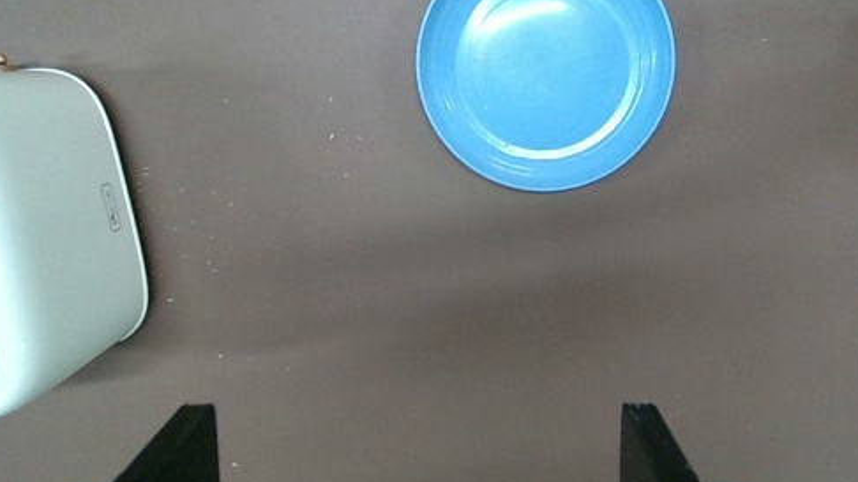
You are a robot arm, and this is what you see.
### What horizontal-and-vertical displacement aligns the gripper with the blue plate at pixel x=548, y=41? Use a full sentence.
You point straight at the blue plate at pixel x=548, y=41 after moving 75mm to the right and 121mm up.

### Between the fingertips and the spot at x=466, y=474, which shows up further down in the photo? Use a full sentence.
The spot at x=466, y=474 is further down in the photo.

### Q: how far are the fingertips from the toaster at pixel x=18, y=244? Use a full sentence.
The toaster at pixel x=18, y=244 lies roughly 370mm from the fingertips.

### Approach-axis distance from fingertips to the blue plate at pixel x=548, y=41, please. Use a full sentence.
Along where the gripper points, the separation between its tips and the blue plate at pixel x=548, y=41 is 385mm.

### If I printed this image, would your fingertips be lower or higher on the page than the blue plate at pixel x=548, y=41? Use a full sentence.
In the image, the fingertips appear lower than the blue plate at pixel x=548, y=41.

